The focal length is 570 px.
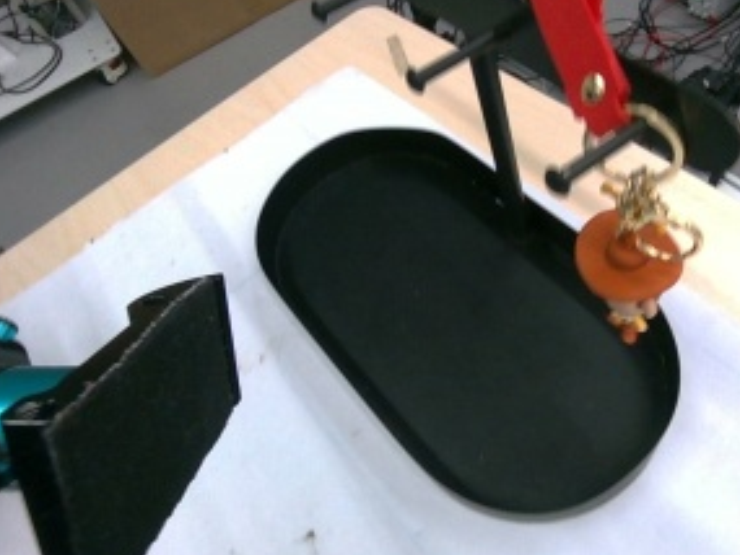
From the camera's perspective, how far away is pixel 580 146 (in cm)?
40.5

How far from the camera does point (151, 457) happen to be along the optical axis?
0.073 metres

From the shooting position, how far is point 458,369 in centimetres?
32.2

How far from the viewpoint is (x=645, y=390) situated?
280mm

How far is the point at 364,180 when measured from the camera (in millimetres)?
423

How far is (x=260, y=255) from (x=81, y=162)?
147.8 centimetres

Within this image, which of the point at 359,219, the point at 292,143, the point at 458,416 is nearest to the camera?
the point at 458,416

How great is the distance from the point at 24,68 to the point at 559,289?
1.985 metres

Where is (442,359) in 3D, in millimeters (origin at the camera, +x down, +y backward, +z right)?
(48, -328, 43)

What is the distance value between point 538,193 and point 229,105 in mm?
317

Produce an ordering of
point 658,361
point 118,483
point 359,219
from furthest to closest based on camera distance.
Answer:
point 359,219
point 658,361
point 118,483

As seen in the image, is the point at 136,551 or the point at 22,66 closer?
the point at 136,551

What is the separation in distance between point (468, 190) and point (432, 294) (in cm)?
8.3

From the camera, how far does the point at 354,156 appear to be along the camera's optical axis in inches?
17.05

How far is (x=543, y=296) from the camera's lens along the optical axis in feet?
1.076

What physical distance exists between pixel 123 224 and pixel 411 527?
33.4 cm

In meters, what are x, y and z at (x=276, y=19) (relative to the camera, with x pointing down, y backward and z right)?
(-0.800, -1.780, -0.283)

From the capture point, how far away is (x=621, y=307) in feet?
0.674

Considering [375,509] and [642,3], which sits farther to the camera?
[642,3]

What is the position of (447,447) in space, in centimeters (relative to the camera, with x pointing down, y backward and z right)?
(9.1, -30.1, 4.2)

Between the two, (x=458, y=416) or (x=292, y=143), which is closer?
(x=458, y=416)

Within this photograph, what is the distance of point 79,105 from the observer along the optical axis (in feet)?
5.915

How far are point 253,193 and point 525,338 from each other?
9.68 inches
